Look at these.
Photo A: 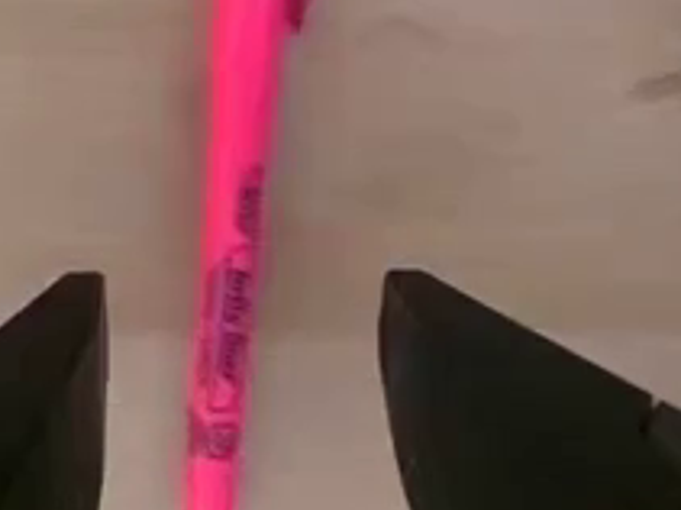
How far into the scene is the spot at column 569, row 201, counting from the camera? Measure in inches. 7.2 inches
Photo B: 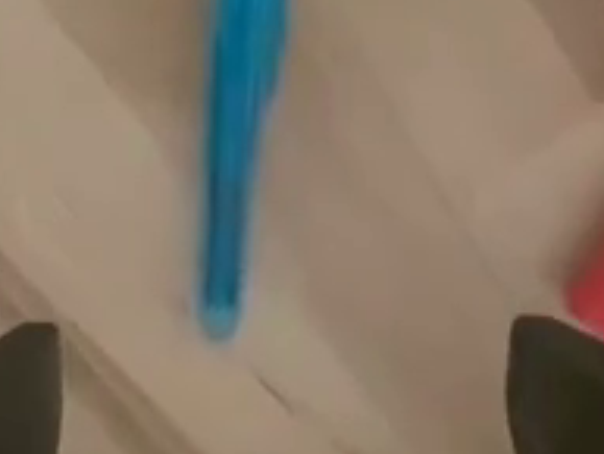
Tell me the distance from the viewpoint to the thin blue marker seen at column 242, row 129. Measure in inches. 8.5 inches
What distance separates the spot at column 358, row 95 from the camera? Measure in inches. 8.6 inches
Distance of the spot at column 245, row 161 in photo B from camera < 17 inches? yes
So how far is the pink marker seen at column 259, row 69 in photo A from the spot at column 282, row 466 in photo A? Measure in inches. 2.8 inches
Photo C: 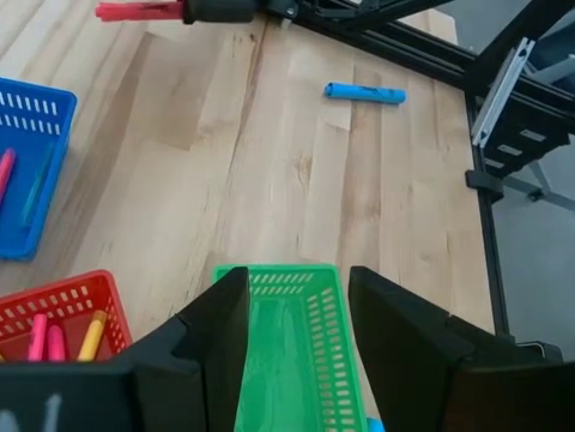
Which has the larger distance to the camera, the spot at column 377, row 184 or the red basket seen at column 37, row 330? the spot at column 377, row 184
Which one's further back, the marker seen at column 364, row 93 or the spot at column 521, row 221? the spot at column 521, row 221
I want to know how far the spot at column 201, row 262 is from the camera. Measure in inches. 14.4 inches
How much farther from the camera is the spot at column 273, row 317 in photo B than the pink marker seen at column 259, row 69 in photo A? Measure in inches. 3.0 inches
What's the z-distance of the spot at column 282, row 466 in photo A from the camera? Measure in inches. 7.4 inches
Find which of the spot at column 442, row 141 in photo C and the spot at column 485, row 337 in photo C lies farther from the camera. the spot at column 442, row 141 in photo C
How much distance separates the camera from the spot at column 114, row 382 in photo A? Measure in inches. 7.0 inches
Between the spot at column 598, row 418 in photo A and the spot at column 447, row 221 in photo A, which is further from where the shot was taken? the spot at column 447, row 221 in photo A
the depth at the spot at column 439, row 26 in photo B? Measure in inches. 8.5 inches
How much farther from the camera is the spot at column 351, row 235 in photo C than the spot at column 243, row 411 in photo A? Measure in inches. 10.1 inches
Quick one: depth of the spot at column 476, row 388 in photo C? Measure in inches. 2.1 inches
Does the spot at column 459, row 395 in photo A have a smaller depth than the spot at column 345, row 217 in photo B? yes
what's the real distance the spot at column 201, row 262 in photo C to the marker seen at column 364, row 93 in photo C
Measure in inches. 12.8 inches
